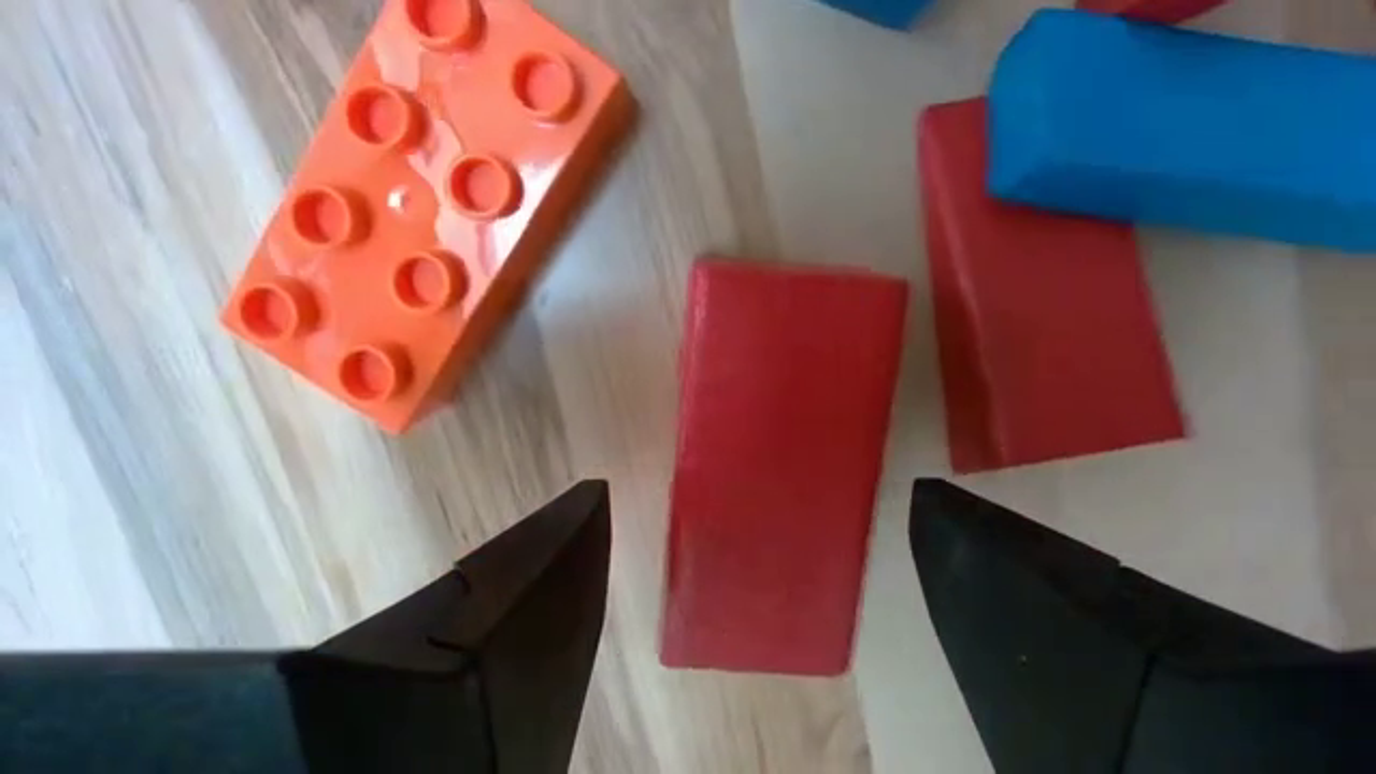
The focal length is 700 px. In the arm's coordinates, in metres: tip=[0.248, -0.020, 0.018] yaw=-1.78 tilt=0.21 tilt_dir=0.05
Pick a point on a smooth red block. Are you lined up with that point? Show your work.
Smooth red block: pixel (779, 465)
Where the gripper would land: (758, 514)
Error right in the picture ≈ 0.003 m
Error up in the picture ≈ 0.012 m
Picture right, in the arm's axes = (cos(yaw), sin(yaw)) = (cos(-1.78), sin(-1.78)) = (-0.208, -0.978)
Picture up, in the arm's axes = (-sin(yaw), cos(yaw)) = (0.978, -0.208)
Move = error right × picture right + error up × picture up = 0.003 × (-0.208, -0.978) + 0.012 × (0.978, -0.208) = (0.011, -0.005) m
New position = tip + move = (0.248, -0.020) + (0.011, -0.005) = (0.259, -0.025) m
Distance to move = √(0.011² + (-0.005)²) = 0.012 m
Lined up (within 0.02 m)? 0.012 < 0.02, so yes
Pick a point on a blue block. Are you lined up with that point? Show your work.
Blue block: pixel (1183, 130)
Where the gripper would land: (758, 514)
Error right in the picture ≈ 0.055 m
Error up in the picture ≈ 0.056 m
Picture right, in the arm's axes = (cos(yaw), sin(yaw)) = (cos(-1.78), sin(-1.78)) = (-0.208, -0.978)
Picture up, in the arm's axes = (-sin(yaw), cos(yaw)) = (0.978, -0.208)
Move = error right × picture right + error up × picture up = 0.055 × (-0.208, -0.978) + 0.056 × (0.978, -0.208) = (0.043, -0.065) m
New position = tip + move = (0.248, -0.020) + (0.043, -0.065) = (0.291, -0.085) m
Distance to move = √(0.043² + (-0.065)²) = 0.078 m
Lined up (within 0.02 m)? 0.078 ≥ 0.02, so no
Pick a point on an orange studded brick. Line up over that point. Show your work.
Orange studded brick: pixel (431, 194)
Where the gripper would land: (758, 514)
Error right in the picture ≈ -0.046 m
Error up in the picture ≈ 0.048 m
Picture right, in the arm's axes = (cos(yaw), sin(yaw)) = (cos(-1.78), sin(-1.78)) = (-0.208, -0.978)
Picture up, in the arm's axes = (-sin(yaw), cos(yaw)) = (0.978, -0.208)
Move = error right × picture right + error up × picture up = -0.046 × (-0.208, -0.978) + 0.048 × (0.978, -0.208) = (0.057, 0.035) m
New position = tip + move = (0.248, -0.020) + (0.057, 0.035) = (0.305, 0.015) m
Distance to move = √(0.057² + 0.035²) = 0.067 m
Lined up before the move (within 0.02 m)? 0.067 ≥ 0.02, so no
